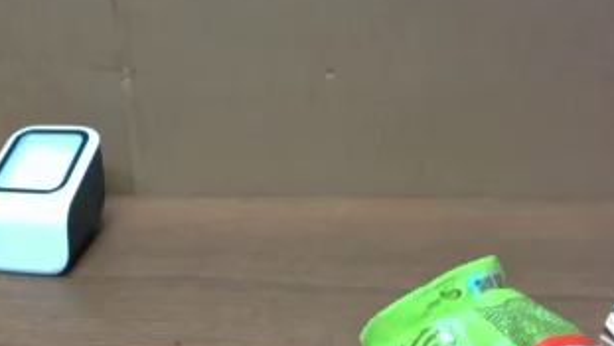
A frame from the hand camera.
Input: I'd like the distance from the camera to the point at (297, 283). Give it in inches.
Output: Around 19.1 in.
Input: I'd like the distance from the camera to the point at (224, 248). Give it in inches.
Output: Around 21.1 in.
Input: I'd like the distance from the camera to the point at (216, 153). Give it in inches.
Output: Around 24.6 in.
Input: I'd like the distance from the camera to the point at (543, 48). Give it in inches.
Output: Around 23.2 in.
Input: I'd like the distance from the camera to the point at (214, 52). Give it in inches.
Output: Around 23.3 in.
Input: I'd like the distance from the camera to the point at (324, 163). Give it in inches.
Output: Around 24.6 in.
